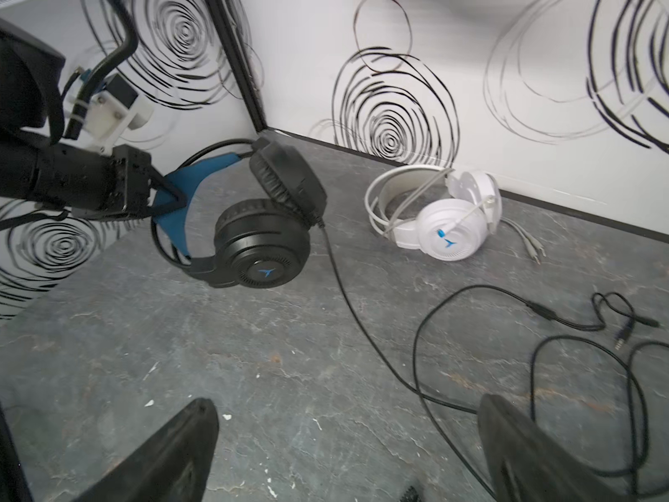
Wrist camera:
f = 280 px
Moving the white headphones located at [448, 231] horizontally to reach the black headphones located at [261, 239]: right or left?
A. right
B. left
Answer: B. left
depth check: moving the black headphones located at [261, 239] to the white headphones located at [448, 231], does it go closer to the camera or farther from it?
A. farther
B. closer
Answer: A. farther
